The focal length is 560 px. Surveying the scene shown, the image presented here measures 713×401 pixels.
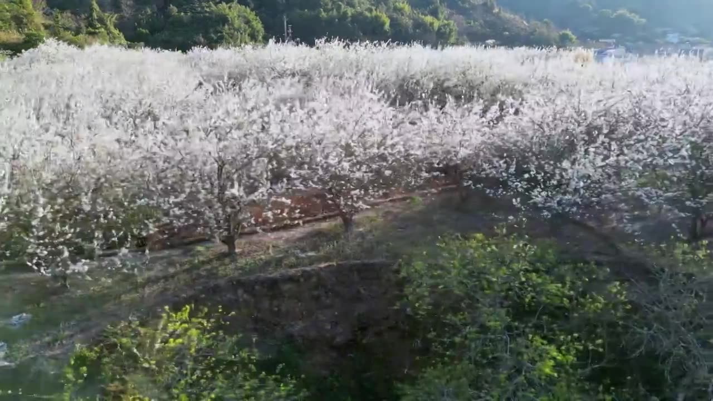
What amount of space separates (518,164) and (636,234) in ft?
6.05

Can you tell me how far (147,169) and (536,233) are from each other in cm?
489

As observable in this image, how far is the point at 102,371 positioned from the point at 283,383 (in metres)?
1.57

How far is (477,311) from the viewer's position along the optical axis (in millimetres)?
5402

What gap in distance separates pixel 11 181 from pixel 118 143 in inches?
46.0

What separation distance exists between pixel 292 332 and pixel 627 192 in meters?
4.65

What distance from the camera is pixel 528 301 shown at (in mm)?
5402

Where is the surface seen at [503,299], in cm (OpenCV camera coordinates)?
(145, 98, 557)

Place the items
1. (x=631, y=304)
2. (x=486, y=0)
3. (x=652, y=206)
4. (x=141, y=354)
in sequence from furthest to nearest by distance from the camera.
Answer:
(x=486, y=0) > (x=652, y=206) > (x=631, y=304) > (x=141, y=354)

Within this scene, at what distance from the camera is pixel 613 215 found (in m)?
7.54

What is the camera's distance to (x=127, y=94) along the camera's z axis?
9.33m

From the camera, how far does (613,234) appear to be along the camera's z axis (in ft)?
24.2

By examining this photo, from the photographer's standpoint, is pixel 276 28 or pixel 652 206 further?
pixel 276 28

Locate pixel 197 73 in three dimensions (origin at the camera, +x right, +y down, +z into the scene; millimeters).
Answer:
(-3207, -2556, 11383)

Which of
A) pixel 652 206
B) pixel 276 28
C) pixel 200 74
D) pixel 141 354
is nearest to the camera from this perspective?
pixel 141 354

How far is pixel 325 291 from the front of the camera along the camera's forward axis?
255 inches

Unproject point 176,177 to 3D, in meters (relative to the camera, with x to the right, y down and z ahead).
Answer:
(-2.02, -0.25, 6.32)

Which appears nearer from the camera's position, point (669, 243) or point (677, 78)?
point (669, 243)

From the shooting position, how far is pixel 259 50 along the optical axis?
14.2m

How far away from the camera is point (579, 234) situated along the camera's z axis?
7496 millimetres

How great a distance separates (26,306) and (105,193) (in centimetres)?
135

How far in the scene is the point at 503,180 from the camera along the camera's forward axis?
27.5ft
